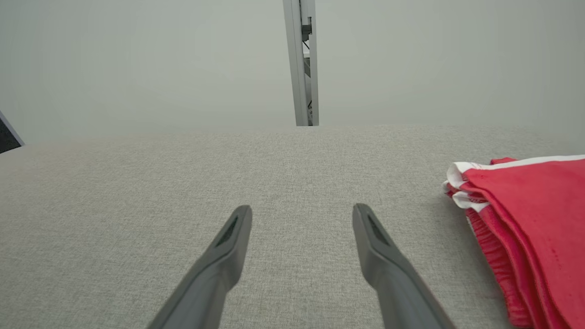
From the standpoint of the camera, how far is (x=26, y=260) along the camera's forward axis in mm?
212

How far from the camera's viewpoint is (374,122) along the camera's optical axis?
70.2cm

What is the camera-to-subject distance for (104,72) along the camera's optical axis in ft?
2.357

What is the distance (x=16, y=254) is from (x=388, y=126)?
0.465 metres

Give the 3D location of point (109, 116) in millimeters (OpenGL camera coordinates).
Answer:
(-559, 145, -787)

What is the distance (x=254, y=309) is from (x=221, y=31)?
2.127 ft

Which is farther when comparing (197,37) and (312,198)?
(197,37)

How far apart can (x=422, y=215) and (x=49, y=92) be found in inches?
40.95

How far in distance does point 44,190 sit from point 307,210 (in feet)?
1.110

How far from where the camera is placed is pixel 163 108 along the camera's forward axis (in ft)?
2.467

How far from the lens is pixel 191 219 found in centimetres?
23.2

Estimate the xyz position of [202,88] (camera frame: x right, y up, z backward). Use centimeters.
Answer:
(-24.3, 20.6, -70.9)

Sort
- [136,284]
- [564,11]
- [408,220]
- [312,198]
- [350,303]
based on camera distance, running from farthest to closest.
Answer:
1. [564,11]
2. [312,198]
3. [408,220]
4. [136,284]
5. [350,303]

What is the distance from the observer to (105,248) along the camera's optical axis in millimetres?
213

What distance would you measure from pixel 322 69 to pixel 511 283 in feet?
2.001

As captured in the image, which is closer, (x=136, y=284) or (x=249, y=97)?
(x=136, y=284)

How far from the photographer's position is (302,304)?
15.5 centimetres

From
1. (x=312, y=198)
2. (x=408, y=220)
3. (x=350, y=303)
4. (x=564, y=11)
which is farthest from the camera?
(x=564, y=11)

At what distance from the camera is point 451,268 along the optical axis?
0.167 metres

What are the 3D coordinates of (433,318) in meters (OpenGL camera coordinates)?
(0.035, -0.038, -0.057)

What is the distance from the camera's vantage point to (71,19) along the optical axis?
655 mm

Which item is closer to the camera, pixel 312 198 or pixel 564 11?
pixel 312 198

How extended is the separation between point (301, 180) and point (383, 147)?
0.128 metres
